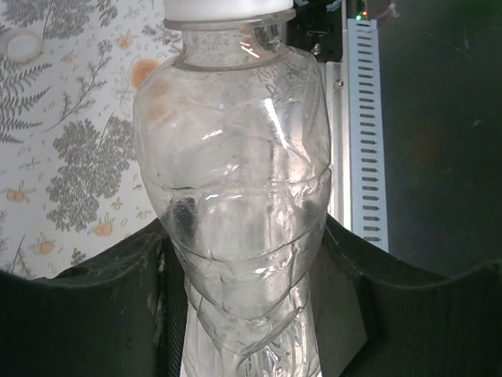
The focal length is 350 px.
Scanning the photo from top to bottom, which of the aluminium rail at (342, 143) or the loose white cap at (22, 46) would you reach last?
The aluminium rail.
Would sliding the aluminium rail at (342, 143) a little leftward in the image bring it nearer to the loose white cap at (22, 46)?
Yes.
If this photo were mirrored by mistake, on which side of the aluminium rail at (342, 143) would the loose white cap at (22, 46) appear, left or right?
Right.
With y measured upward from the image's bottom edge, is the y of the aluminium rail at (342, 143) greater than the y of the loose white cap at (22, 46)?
No.
